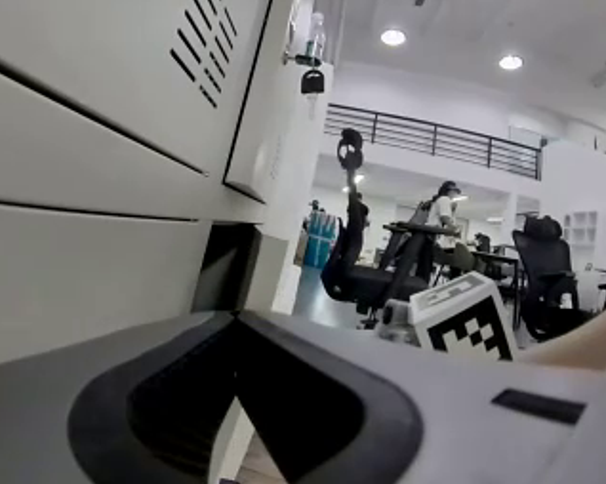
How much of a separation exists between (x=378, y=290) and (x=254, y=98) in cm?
131.2

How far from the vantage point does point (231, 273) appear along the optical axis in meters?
0.318

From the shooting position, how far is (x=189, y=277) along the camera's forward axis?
19.6cm

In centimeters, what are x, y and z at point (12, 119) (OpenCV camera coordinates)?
(-6.7, -2.5, 4.1)

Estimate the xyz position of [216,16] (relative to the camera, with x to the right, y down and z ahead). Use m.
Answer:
(-0.043, -0.122, 0.120)

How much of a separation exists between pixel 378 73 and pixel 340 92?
1.079 m

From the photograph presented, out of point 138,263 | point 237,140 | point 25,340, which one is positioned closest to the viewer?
point 25,340

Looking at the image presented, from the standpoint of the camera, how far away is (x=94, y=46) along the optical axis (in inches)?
2.20

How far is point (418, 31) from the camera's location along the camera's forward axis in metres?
4.906

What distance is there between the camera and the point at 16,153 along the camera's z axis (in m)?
0.046

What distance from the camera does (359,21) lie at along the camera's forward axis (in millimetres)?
4868

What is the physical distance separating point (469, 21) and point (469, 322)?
6.723 metres

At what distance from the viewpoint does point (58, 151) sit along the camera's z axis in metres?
0.059

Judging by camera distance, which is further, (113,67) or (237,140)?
(237,140)

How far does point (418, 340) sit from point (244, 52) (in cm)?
23.5

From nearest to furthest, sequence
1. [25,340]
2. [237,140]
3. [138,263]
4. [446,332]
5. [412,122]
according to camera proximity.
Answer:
[25,340] → [138,263] → [446,332] → [237,140] → [412,122]

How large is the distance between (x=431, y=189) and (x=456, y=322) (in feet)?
24.175

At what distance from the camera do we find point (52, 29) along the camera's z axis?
0.040m

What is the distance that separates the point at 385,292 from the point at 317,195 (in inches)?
214.66

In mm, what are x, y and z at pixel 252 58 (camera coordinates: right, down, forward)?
(-36, -148, 199)

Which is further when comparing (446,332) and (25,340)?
(446,332)

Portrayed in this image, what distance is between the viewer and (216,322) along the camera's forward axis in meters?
0.105

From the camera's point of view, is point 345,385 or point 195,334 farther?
point 195,334
